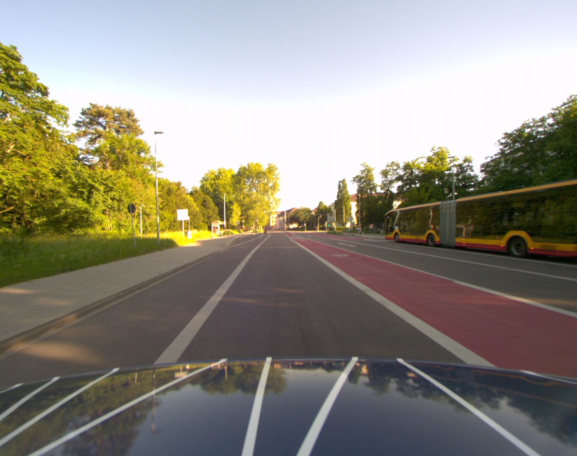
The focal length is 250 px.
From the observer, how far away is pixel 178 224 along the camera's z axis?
68210 millimetres

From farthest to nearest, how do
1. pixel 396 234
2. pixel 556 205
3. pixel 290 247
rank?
pixel 396 234, pixel 290 247, pixel 556 205

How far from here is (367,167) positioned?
65.6 m

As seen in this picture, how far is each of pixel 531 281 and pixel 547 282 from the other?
1.08 feet

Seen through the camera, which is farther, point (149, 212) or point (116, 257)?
point (149, 212)

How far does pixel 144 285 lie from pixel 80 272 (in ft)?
13.6

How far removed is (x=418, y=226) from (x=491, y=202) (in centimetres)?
1064

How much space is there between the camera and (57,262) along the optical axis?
8711 millimetres

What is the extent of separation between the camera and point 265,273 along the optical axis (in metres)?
9.24

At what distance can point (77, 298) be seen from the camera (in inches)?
227

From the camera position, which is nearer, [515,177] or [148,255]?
[148,255]

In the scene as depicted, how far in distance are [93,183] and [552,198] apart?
3395 cm

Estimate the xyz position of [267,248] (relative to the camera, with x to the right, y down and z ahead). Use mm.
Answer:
(-1716, 1610, 19621)

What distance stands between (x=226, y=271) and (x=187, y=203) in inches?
2860

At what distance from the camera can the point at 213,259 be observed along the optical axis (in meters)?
14.0

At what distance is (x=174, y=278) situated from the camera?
28.2ft

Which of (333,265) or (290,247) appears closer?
(333,265)

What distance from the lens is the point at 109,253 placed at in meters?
11.7

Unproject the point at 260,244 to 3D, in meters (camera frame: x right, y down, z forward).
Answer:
(-2.88, 1.62, 24.43)

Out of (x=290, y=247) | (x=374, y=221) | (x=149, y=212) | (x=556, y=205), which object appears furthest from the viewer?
(x=374, y=221)

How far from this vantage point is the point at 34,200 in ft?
90.0

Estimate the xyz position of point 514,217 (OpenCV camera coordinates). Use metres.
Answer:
(12.90, -0.60, 15.81)

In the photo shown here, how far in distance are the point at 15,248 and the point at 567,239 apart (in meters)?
20.6
